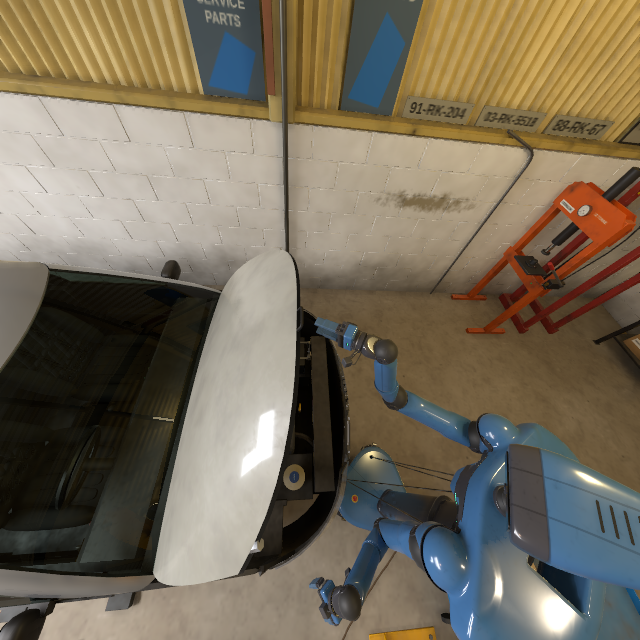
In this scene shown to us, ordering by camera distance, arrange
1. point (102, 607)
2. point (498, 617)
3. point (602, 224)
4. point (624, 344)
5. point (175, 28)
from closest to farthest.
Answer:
point (498, 617) → point (175, 28) → point (102, 607) → point (602, 224) → point (624, 344)

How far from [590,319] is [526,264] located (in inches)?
81.81

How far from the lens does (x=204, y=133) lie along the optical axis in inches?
68.65

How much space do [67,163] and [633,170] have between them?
4.293m

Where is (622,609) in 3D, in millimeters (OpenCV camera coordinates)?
(1555, 1488, 1216)

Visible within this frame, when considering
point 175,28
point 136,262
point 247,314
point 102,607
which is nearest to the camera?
point 247,314

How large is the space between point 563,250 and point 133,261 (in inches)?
194.13

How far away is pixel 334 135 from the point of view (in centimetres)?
179.0

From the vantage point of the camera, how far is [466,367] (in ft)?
9.170

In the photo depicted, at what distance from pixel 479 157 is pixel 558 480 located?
235.9 cm

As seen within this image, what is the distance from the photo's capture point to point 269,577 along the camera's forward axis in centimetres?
169.0

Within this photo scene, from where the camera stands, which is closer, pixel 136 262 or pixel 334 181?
pixel 334 181

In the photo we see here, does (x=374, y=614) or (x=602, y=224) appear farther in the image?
(x=602, y=224)

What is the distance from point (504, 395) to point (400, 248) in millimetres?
2019

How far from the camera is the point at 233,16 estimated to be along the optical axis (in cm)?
136.9

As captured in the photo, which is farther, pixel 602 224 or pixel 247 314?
pixel 602 224

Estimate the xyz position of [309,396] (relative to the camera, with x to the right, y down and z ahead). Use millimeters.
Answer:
(-93, 678, 2096)

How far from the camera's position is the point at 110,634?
58.46 inches

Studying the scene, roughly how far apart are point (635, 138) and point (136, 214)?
4.377m

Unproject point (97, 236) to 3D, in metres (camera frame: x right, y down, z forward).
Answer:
(-2.277, -0.854, 2.421)

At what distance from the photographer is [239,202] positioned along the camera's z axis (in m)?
2.190

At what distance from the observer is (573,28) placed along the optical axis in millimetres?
1480

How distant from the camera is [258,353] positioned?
0.842 m
